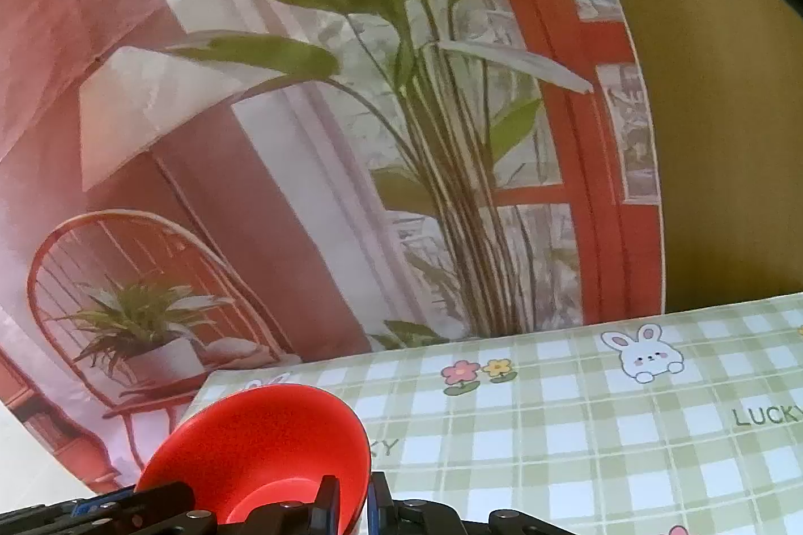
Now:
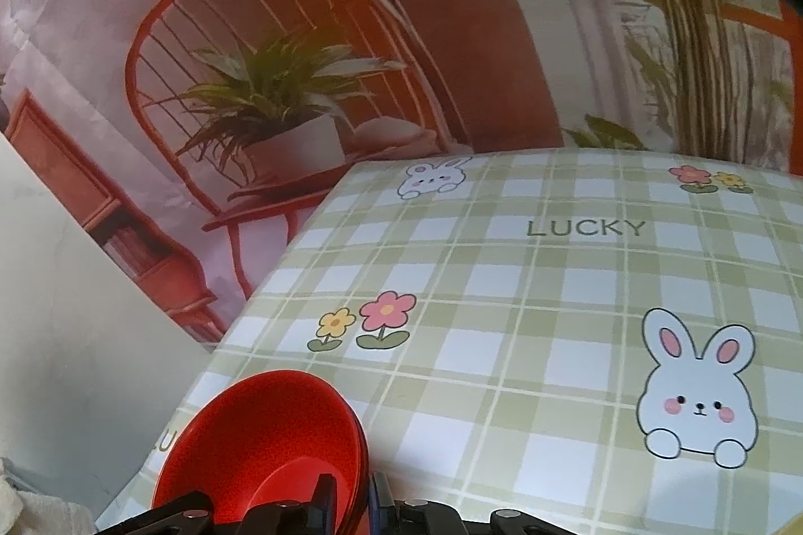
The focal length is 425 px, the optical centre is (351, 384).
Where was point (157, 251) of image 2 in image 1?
[68, 434]
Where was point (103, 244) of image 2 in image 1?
[24, 422]
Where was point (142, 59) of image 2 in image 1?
[39, 284]
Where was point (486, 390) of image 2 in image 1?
out of view
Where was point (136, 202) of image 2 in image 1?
[47, 394]
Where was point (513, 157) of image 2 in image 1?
[320, 373]
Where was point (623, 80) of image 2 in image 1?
[409, 287]
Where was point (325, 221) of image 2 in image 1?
hidden
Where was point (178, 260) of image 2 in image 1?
[86, 441]
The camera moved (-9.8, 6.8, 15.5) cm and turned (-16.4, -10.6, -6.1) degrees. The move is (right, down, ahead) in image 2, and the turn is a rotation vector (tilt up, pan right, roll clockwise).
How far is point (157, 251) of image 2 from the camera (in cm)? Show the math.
Same point in image 1: (68, 434)
Lens distortion: too large to triangulate
Estimated depth ≈ 75.4 cm
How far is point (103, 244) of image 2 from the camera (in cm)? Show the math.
Same point in image 1: (24, 422)
Lens distortion: too large to triangulate
Estimated depth ≈ 75.6 cm
